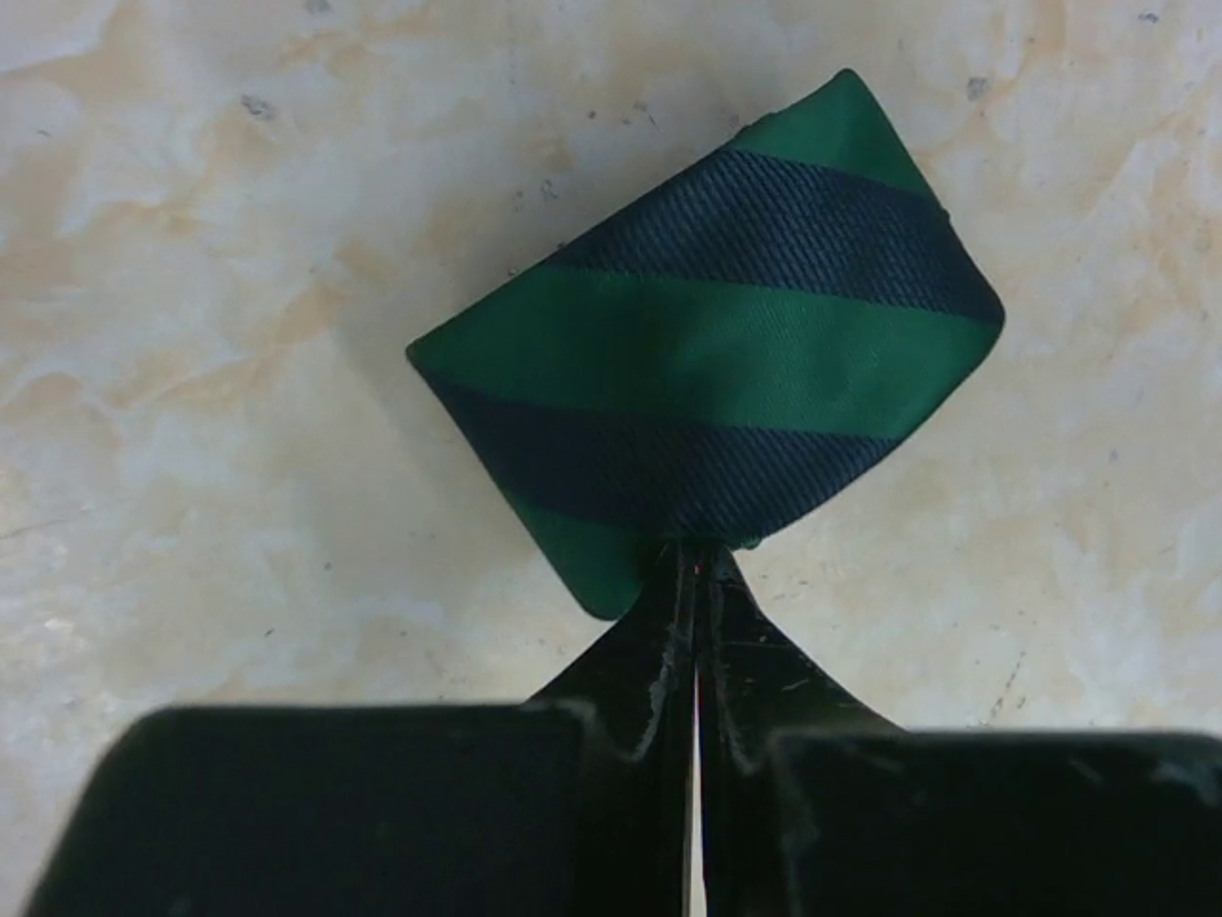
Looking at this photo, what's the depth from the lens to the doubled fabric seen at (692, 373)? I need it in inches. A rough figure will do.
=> Its depth is about 5in.
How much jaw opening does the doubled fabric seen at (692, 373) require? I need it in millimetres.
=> Maybe 59mm.
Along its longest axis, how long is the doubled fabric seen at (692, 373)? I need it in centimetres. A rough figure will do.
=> It comes to about 10cm.
